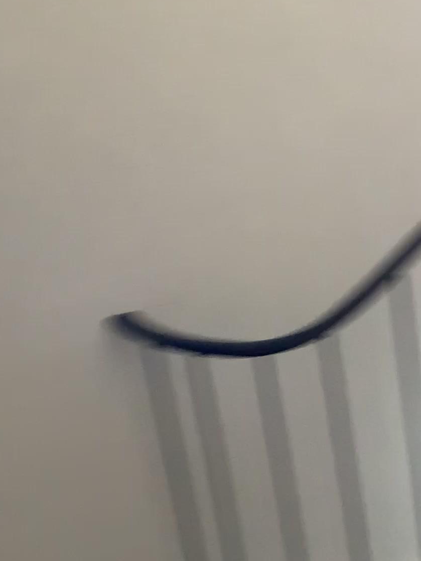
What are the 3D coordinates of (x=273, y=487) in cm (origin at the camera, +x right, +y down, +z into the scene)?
(17, 55, 218)

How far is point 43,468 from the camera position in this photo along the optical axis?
1.99 meters

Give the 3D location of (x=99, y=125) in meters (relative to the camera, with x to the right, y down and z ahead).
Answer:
(-0.25, -0.35, 1.80)

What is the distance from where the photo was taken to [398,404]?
2.22 meters

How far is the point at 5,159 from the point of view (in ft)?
5.80

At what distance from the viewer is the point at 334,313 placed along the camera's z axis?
204 cm

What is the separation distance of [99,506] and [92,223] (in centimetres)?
71

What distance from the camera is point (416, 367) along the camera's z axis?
87.2 inches

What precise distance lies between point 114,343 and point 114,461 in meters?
0.30

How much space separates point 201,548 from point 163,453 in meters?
0.30

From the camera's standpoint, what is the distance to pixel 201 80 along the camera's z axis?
1827 millimetres

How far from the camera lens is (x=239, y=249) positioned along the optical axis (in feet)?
6.47

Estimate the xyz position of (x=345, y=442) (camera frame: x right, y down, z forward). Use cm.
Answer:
(37, 44, 223)

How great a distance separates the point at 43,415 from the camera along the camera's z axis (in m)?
1.96

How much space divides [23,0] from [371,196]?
0.95 m

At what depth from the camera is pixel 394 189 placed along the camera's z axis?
204 cm

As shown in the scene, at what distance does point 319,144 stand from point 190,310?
51cm
